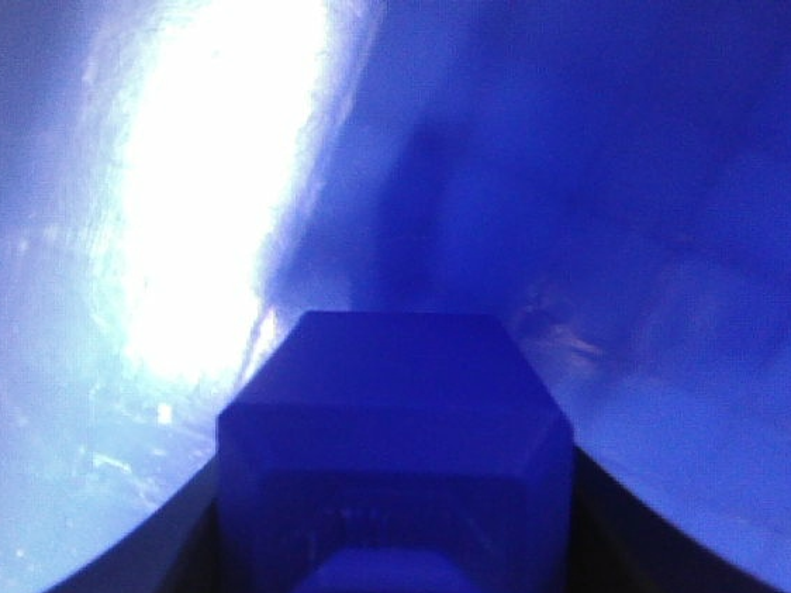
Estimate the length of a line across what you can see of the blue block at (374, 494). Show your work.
Real size: about 4.5 cm
Endpoints: (218, 494), (569, 494)
Size in the image = 569 - 218 = 351 px
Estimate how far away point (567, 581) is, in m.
0.095
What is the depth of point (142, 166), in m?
0.182
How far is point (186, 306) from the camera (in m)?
0.190
